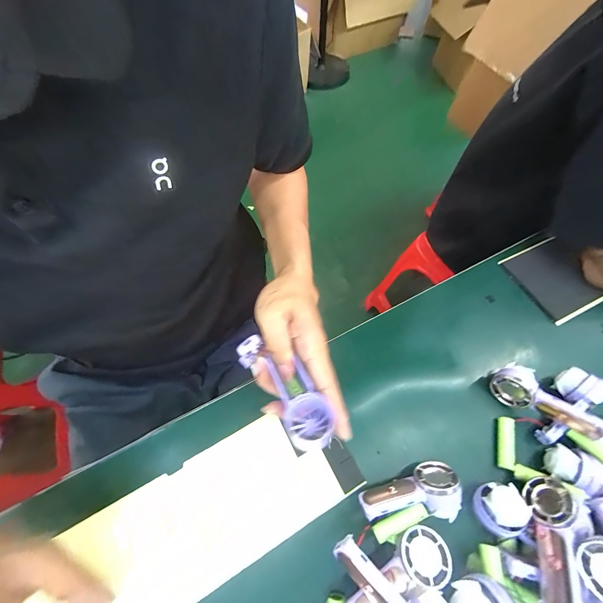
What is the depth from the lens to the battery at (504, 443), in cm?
29.5
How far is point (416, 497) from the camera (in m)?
0.242
